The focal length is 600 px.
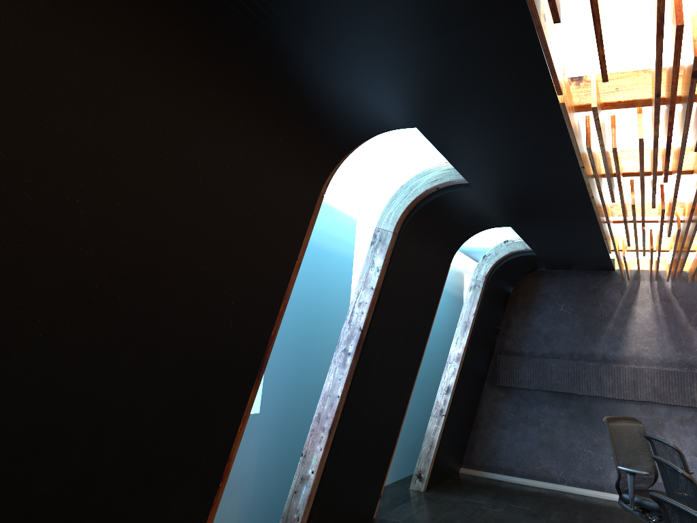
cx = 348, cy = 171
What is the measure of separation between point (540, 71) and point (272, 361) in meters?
3.77

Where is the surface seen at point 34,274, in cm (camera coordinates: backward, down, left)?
(-228, 39, 120)

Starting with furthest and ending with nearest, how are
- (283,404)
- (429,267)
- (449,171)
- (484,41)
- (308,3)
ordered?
(429,267), (283,404), (449,171), (484,41), (308,3)

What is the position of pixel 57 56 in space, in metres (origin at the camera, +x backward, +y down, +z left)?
(-2.18, -0.42, 1.06)

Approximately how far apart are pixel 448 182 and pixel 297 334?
7.20 ft

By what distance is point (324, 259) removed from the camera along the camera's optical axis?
6453mm

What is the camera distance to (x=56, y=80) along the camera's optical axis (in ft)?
7.21

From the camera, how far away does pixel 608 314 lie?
8.67 m

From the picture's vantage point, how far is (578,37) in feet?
11.7

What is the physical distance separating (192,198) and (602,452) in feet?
25.4

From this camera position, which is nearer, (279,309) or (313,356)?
(279,309)

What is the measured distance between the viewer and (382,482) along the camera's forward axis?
6.09 metres

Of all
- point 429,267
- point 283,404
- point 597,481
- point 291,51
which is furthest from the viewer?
point 597,481

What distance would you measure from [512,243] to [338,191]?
263cm

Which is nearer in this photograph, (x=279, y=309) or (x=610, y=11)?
(x=610, y=11)

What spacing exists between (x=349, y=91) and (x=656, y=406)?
7.33 m

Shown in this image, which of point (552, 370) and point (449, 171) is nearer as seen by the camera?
point (449, 171)

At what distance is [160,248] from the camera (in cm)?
281

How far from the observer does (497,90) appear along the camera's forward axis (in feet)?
10.3

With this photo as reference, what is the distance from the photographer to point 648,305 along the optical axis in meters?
8.49

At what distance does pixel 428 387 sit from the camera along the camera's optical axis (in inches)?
367

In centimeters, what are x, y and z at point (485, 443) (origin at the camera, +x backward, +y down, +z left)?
(-888, 404, -204)

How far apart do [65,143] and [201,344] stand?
142 centimetres
